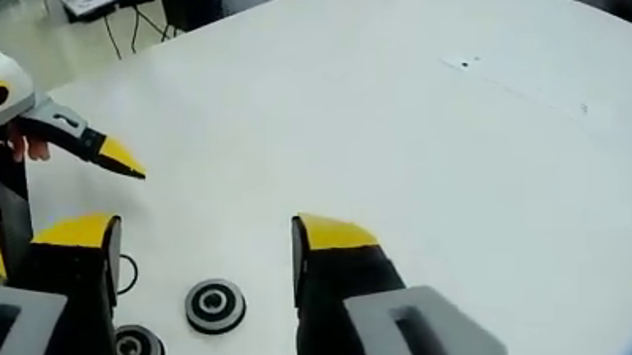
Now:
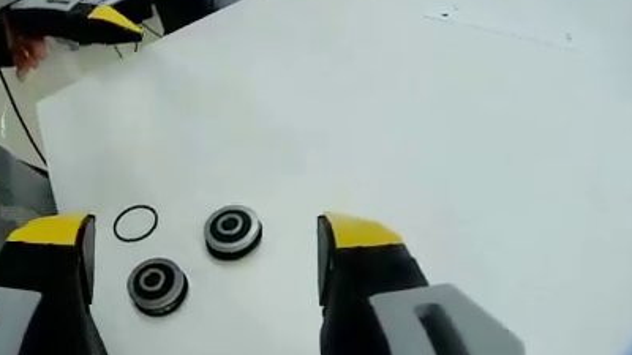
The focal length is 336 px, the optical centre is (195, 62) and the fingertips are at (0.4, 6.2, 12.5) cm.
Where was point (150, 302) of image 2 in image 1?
out of view
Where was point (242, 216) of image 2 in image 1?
[226, 294]
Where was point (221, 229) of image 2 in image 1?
[204, 306]
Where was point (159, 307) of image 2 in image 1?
out of view
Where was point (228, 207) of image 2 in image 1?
[211, 280]
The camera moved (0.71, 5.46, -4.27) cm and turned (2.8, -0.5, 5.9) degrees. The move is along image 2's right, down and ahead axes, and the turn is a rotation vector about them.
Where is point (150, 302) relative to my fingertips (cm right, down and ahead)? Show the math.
In image 1: out of view, so can't triangulate
Depth by eye ≈ 18.2 cm
Right of the camera ≈ -3.0 cm
Down from the camera ≈ 16.1 cm
From the fingertips = (right, down, depth) - fingertips = (-3.0, 16.1, 18.2) - (0.4, 6.2, 12.5) = (-3.4, 9.9, 5.7) cm
Between the fingers? no
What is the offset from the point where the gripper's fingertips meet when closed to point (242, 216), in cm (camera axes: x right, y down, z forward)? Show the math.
In image 1: (226, 294)
Lens distortion: too large to triangulate
Depth by eye ≈ 22.9 cm
Right of the camera ≈ 3.4 cm
Down from the camera ≈ 11.5 cm
From the fingertips = (right, down, depth) - fingertips = (3.4, 11.5, 22.9) - (0.4, 6.2, 12.5) = (3.0, 5.3, 10.4) cm
Between the fingers? no
